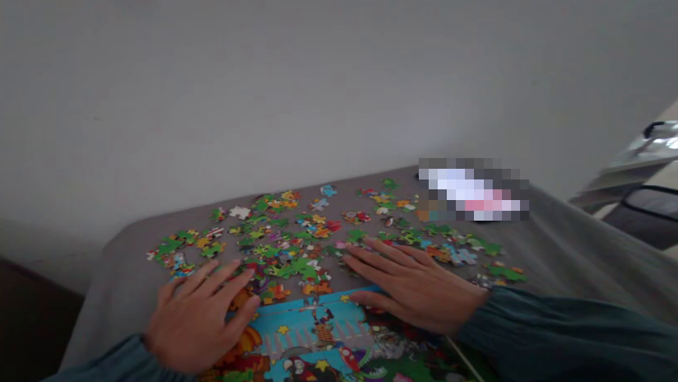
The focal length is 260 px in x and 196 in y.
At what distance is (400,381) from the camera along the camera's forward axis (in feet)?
0.761

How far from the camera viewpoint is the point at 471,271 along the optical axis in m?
0.355

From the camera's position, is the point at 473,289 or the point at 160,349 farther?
the point at 473,289

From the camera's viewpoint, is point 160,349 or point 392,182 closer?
point 160,349

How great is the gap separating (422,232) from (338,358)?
0.243m

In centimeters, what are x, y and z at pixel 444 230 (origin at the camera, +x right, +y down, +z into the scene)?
(14.2, 7.8, 41.2)

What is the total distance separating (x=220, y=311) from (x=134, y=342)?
0.077m

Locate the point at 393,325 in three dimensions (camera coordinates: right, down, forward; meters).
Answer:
(0.057, 0.190, 0.282)

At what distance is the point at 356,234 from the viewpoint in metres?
0.398

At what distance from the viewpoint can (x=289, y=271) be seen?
331 millimetres

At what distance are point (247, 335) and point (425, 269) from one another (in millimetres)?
215

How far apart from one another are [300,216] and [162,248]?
0.228 metres

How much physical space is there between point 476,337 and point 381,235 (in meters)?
0.192

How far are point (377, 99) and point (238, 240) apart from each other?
1.035m

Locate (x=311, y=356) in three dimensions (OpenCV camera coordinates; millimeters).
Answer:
(-26, 217, 239)

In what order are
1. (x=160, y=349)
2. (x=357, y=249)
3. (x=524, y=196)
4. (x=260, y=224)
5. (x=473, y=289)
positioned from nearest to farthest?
(x=160, y=349)
(x=473, y=289)
(x=357, y=249)
(x=260, y=224)
(x=524, y=196)

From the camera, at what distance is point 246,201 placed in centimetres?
44.9

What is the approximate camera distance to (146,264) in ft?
1.031

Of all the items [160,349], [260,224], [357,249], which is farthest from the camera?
[260,224]

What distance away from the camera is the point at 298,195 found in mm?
477

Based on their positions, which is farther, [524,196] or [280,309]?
[524,196]

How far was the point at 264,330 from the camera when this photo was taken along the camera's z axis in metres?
0.258

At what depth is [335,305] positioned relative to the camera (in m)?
0.295
